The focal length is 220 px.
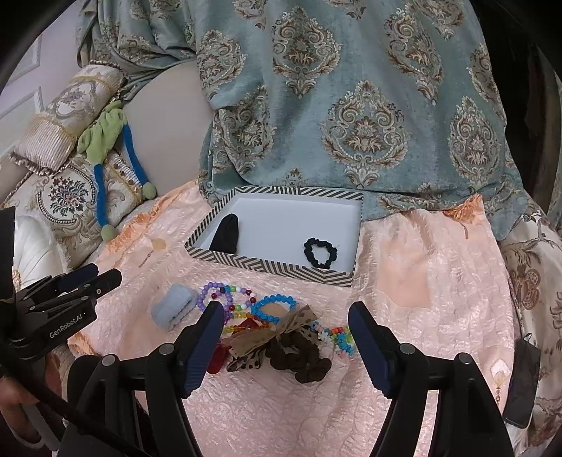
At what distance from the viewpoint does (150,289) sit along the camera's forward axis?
0.35m

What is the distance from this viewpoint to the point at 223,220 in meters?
0.44

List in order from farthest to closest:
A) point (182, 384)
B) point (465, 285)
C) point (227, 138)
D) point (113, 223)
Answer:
1. point (113, 223)
2. point (227, 138)
3. point (465, 285)
4. point (182, 384)

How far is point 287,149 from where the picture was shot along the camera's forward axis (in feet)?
1.68

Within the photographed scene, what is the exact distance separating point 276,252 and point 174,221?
331 mm

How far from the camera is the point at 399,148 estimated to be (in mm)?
406

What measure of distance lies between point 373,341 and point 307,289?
25.9 centimetres

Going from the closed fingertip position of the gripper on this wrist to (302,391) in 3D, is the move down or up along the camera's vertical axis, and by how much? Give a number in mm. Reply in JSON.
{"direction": "down", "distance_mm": 129}

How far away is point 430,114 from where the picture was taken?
1.029 ft

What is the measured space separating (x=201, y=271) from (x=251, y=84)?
0.49 meters

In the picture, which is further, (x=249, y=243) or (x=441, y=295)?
(x=249, y=243)

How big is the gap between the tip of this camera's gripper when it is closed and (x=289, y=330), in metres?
0.14

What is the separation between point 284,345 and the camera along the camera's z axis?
244 mm

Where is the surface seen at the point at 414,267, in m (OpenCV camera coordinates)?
(0.230, 0.031, 0.328)

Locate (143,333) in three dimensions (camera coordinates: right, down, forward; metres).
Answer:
(-0.238, 0.142, 0.295)

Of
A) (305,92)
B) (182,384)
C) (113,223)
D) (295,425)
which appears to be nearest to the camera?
(182,384)

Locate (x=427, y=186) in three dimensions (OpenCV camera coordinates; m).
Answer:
(0.339, -0.148, 0.411)

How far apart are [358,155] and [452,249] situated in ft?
0.97

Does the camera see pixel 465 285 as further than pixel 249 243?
No

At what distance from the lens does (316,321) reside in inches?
10.68

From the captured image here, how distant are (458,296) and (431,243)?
11.9cm

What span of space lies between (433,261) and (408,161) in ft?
0.79

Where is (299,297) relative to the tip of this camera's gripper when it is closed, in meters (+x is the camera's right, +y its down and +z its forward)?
(0.025, 0.036, 0.196)

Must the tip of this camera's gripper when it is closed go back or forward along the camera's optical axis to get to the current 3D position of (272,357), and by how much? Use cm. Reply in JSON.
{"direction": "forward", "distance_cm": 10.4}

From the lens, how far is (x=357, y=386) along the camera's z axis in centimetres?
20.5

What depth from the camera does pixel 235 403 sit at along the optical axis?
21.1cm
